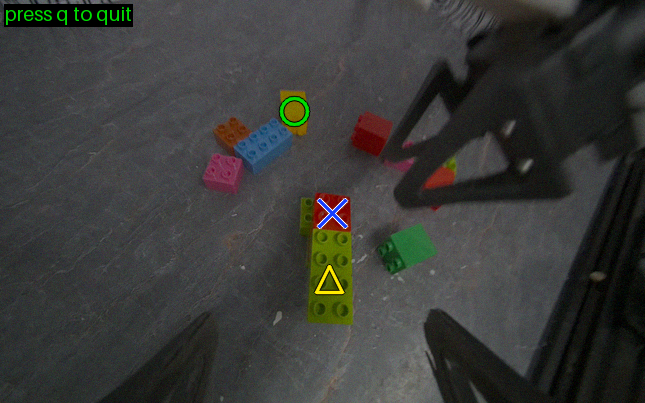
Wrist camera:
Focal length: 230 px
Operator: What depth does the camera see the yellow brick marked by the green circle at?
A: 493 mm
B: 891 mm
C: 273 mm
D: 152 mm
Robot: C
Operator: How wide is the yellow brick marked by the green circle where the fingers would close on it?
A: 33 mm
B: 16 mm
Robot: A
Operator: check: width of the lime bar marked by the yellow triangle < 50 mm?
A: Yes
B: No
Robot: A
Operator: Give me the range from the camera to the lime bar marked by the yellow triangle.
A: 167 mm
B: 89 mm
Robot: A
